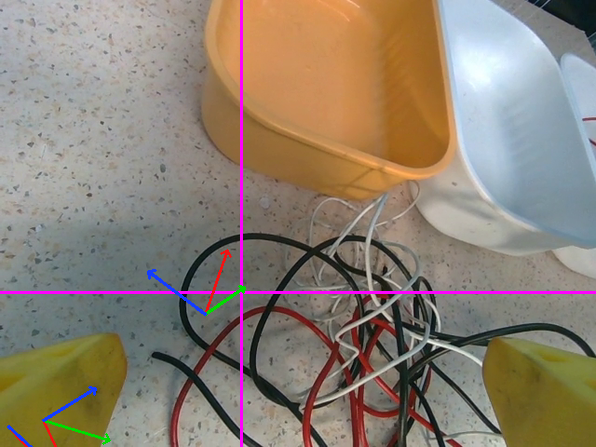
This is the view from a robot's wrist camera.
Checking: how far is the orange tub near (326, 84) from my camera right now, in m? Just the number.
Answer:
0.292
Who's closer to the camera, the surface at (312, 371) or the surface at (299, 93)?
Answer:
surface at (312, 371)
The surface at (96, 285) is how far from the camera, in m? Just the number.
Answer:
0.172
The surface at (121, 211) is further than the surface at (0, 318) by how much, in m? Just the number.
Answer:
0.038
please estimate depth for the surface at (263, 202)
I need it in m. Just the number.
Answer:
0.229
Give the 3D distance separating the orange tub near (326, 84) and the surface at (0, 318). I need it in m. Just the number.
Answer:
0.255
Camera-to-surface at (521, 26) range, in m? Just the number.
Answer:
0.358
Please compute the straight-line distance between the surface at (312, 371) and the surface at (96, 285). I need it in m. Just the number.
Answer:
0.121
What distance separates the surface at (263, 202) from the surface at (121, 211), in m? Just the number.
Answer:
0.081
